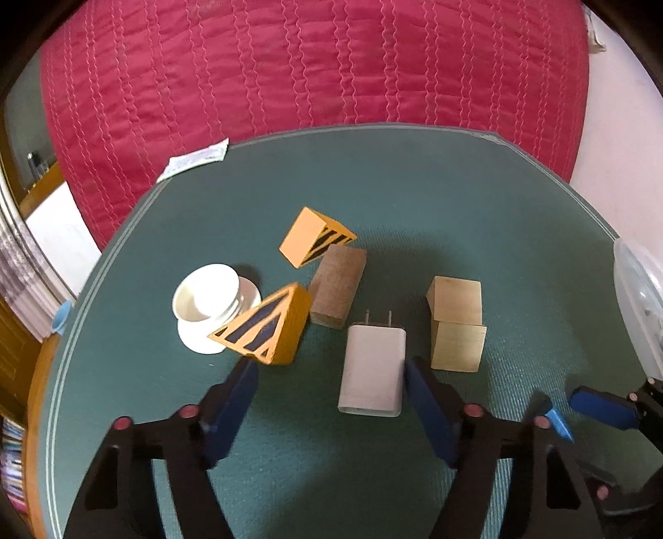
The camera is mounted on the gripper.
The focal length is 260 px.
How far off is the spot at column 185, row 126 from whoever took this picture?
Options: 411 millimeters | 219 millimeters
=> 411 millimeters
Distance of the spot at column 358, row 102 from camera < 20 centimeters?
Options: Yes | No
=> No
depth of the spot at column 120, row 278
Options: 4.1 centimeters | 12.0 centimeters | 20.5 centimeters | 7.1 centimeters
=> 20.5 centimeters
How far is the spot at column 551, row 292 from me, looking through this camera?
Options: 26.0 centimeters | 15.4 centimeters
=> 15.4 centimeters
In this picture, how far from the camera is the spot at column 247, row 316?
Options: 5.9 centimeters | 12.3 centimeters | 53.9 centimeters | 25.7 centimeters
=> 12.3 centimeters
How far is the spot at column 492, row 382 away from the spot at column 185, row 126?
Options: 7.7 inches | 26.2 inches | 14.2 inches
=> 26.2 inches
